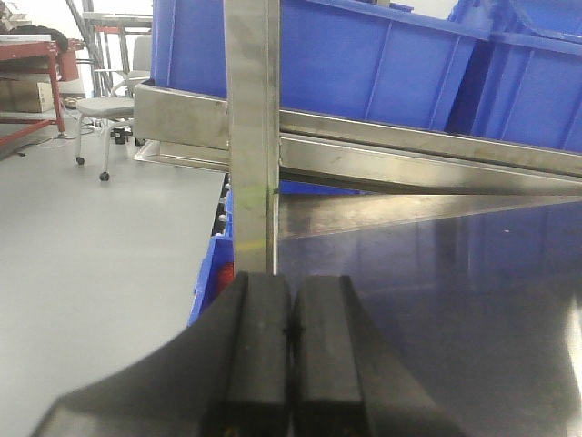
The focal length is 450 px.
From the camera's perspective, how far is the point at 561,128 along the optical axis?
66.6 centimetres

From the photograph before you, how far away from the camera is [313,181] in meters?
0.610

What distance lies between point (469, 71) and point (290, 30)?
0.970 feet

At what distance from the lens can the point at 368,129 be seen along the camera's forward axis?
61.5cm

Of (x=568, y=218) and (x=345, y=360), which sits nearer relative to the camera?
(x=345, y=360)

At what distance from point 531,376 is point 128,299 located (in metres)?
1.568

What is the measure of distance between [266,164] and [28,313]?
1386mm

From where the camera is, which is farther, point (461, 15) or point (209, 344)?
point (461, 15)

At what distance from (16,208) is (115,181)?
576 millimetres

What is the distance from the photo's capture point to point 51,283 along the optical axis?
175.4cm

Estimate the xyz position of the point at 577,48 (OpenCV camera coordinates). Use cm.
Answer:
(40.5, -20.3, 61.0)

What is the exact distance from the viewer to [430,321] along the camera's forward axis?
327 millimetres

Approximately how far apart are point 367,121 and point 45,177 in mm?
2829

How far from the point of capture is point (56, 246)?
80.35 inches

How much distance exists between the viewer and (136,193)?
2.651 m

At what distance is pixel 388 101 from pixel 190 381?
0.639m

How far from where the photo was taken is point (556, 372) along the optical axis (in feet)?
1.004

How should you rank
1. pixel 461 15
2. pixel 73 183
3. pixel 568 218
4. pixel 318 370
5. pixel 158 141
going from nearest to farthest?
pixel 318 370 → pixel 568 218 → pixel 158 141 → pixel 461 15 → pixel 73 183

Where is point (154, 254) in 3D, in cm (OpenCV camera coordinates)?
(-54.7, 24.4, 197.8)

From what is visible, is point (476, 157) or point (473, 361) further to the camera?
point (476, 157)

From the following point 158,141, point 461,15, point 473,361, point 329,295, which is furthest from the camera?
point 461,15

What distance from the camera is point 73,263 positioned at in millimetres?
1893

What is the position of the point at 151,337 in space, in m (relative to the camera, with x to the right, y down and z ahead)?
(-0.419, 0.456, 1.489)
